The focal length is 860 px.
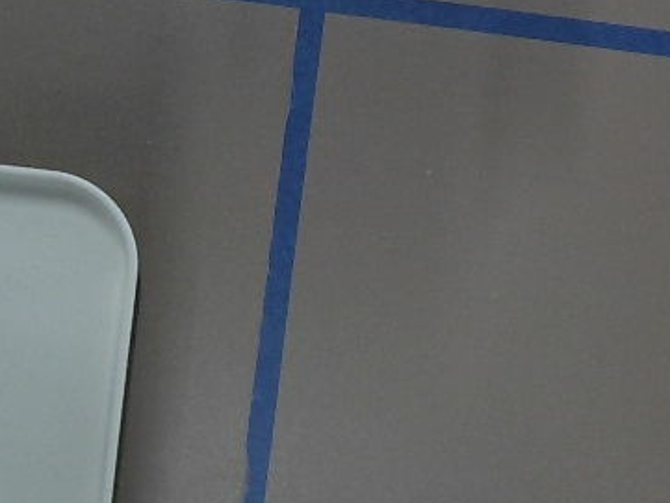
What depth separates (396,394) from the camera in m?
0.346

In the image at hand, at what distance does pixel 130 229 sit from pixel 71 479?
0.101 m

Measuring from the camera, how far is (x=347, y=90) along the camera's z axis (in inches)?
13.19

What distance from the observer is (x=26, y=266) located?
12.96 inches

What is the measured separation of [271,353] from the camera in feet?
1.122

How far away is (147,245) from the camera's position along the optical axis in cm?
33.5

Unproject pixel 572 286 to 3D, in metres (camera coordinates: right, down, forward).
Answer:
(0.095, 0.014, 0.348)

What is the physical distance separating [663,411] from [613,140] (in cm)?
11.2

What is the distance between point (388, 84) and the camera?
0.336 meters

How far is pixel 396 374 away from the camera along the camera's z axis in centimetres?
34.6

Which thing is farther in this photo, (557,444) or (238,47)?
(557,444)

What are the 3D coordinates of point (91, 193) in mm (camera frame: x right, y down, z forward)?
(-93, -22, 326)

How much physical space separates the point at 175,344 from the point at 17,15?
142 mm

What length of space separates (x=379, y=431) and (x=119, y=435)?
0.338 ft

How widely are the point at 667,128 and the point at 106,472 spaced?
0.260m

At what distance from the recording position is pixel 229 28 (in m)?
0.330

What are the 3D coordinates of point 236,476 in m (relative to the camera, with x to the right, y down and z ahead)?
(-0.039, 0.089, 0.345)

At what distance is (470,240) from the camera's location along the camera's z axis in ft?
1.126
